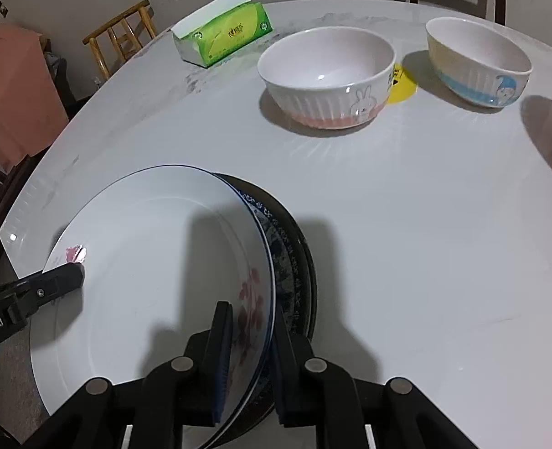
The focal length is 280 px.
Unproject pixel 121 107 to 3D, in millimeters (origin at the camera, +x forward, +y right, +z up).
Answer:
(392, -255, 202)

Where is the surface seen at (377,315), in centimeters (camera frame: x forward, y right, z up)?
(15.0, 6.0, -5.2)

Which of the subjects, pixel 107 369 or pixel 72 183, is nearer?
pixel 107 369

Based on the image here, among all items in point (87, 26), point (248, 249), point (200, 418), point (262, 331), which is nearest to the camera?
point (200, 418)

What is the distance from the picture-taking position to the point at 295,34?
0.221 m

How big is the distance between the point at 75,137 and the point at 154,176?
0.419 m

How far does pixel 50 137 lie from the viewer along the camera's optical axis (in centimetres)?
151.4

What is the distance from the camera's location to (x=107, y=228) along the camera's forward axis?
16.4 cm

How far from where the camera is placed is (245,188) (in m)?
0.188

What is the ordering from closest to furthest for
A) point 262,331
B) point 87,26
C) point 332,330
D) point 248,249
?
point 262,331 < point 248,249 < point 332,330 < point 87,26

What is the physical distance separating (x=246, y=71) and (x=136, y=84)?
0.253 metres

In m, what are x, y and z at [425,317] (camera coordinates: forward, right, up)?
(0.141, 0.089, -0.053)

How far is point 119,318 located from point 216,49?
14.67 inches

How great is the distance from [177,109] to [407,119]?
0.877 feet

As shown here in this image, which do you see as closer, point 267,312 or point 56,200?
point 267,312

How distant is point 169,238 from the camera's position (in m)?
0.155

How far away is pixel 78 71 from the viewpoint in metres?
1.580

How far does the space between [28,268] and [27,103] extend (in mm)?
1921

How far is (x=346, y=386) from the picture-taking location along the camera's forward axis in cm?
6.5

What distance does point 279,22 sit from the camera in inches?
15.70

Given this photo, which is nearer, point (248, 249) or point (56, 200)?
point (248, 249)

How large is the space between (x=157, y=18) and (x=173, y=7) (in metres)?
0.140

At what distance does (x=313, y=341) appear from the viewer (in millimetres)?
152
